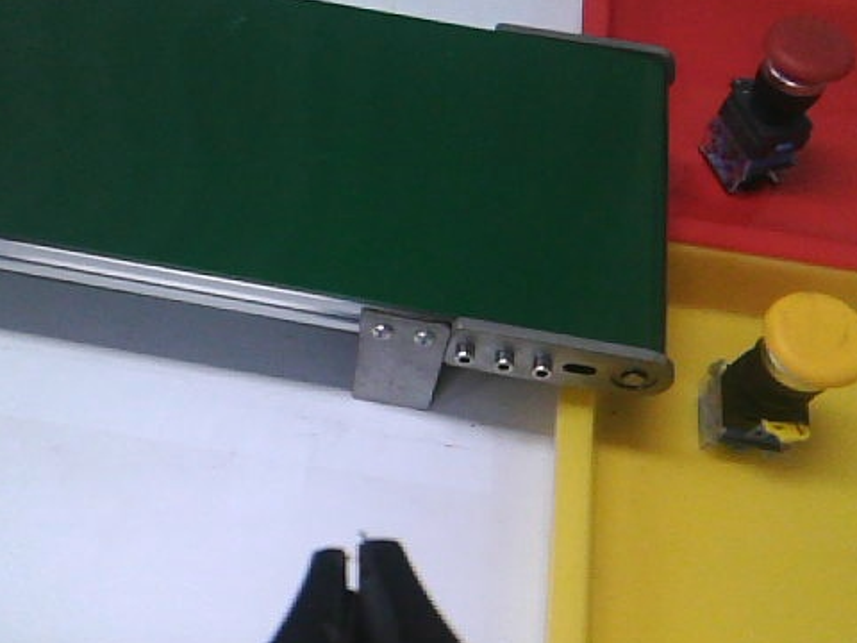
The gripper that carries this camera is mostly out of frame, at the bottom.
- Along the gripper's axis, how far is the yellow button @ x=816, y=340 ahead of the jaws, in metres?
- 0.200 m
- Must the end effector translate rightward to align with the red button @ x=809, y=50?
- yes
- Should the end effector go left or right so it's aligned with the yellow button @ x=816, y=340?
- right
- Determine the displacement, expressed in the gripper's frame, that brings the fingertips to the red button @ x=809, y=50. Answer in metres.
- 0.190 m to the right; 0.067 m up; 0.305 m forward
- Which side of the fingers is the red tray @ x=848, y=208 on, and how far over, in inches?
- 9.5 in to the right
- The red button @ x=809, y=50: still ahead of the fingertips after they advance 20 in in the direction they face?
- no
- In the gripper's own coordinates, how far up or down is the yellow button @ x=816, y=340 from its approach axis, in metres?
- 0.028 m down
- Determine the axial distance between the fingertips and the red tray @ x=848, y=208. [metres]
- 0.341 m
